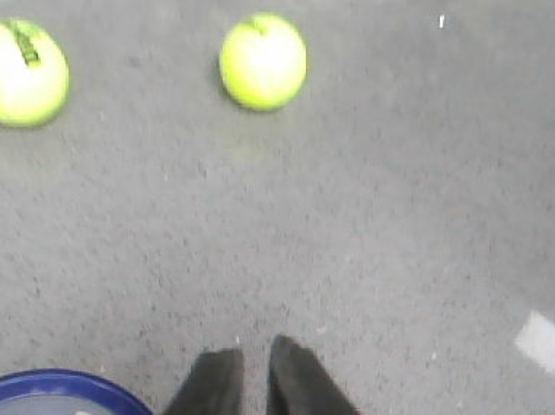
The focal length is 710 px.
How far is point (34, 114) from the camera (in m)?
0.477
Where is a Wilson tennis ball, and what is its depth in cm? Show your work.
Pixel: (16, 74)
Edge pixels: (16, 19), (16, 125)
Size in the image = 125 - 19 = 106 px
Actual size ≈ 7.1 cm
Depth = focal length * actual size / size in the image = 710 * 7.1 / 106 = 47.6 cm
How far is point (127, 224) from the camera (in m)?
0.486
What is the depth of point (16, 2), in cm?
57.8
